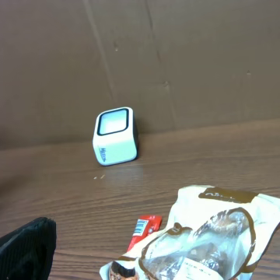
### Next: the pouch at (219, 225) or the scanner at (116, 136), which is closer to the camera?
pouch

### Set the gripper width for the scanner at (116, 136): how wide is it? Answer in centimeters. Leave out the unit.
9.4

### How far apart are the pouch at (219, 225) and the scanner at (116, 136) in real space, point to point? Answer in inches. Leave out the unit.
12.3

